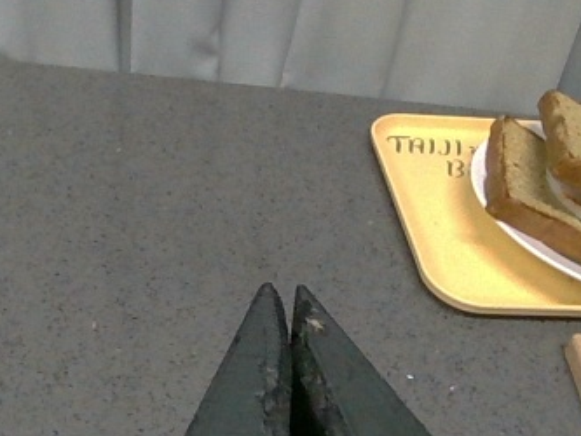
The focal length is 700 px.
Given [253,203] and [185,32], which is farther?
[185,32]

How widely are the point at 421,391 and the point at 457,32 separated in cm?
35.7

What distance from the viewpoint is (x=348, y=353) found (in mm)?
85

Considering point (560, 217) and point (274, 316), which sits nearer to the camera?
point (274, 316)

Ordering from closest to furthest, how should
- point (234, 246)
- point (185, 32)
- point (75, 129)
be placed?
1. point (234, 246)
2. point (75, 129)
3. point (185, 32)

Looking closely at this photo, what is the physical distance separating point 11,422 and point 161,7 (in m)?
0.39

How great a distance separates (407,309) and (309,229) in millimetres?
93

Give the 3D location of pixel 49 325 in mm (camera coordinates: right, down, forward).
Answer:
(-142, 63, 401)

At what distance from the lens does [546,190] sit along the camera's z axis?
506 millimetres

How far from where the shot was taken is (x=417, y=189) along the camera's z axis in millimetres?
564

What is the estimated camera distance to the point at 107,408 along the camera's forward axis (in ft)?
1.19

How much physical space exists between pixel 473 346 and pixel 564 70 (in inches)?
13.37

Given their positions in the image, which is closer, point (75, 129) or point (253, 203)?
point (253, 203)

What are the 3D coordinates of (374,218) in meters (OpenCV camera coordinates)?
(0.061, 0.000, 0.530)

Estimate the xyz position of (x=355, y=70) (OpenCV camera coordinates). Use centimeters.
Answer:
(5.9, -13.7, 65.2)

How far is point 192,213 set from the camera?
504mm

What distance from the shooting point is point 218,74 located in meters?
0.66

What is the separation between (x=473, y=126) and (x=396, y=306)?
0.26 metres

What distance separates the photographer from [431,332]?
17.48 inches

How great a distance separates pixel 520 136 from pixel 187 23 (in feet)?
0.98

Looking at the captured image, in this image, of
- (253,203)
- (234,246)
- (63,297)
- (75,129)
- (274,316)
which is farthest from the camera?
(75,129)

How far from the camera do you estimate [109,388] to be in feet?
1.22

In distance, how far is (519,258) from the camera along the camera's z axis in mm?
511
